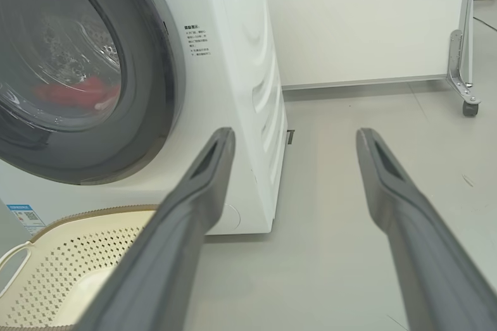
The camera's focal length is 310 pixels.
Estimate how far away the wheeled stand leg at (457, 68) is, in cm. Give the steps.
Actual span: about 26.3 cm
Edges: (450, 38), (470, 116)
Apparent span = sqrt((470 - 450)^2 + (116 - 38)^2) = 81 px
Distance from the camera = focal length * actual span / apparent span = 310 * 26.3 / 81 = 100.7 cm
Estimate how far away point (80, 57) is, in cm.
55.1
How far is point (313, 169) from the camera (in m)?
0.876
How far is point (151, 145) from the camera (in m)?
0.500
